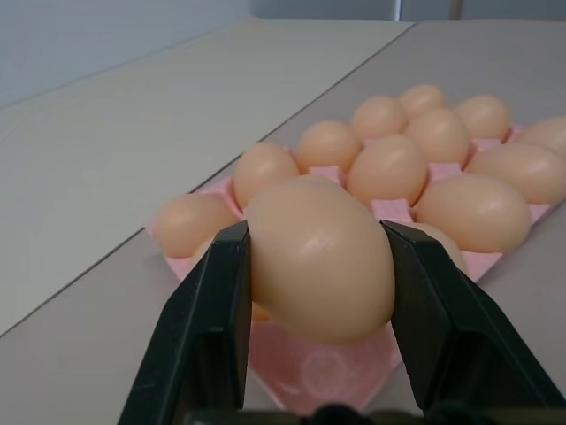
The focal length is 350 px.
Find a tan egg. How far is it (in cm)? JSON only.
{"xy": [390, 170], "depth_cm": 17.2}
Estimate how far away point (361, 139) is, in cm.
22.6
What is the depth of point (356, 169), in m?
0.181
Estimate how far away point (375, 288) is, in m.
0.082
